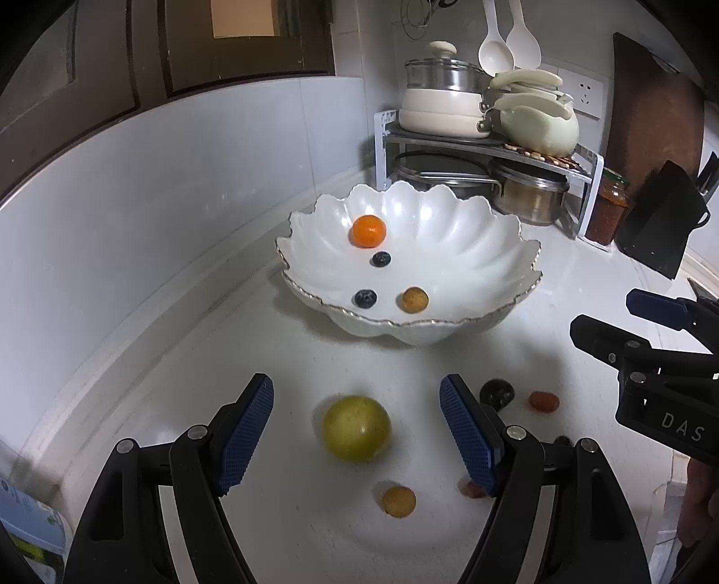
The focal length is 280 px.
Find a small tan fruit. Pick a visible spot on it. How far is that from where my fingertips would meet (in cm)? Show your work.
Where the fingertips would meet: at (356, 376), depth ≈ 13.1 cm
Small tan fruit: at (414, 299), depth ≈ 25.7 cm
Forward = object depth - fingertip depth = 25.7 - 13.1 = 12.6 cm
Right of the fingertips ≈ 5.4 cm
Down from the fingertips ≈ -3.9 cm
Straight-line distance = √(forward² + right² + down²) = √(12.6² + 5.4² + (-3.9)²) = 14.3 cm
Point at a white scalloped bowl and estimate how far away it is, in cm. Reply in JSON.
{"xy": [472, 265], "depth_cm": 31.8}
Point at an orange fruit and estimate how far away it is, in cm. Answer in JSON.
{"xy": [369, 230], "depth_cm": 34.0}
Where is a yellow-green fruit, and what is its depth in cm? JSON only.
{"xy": [357, 427], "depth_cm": 15.9}
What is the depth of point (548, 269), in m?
0.32
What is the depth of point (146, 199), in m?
0.20
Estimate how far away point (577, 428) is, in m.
0.16
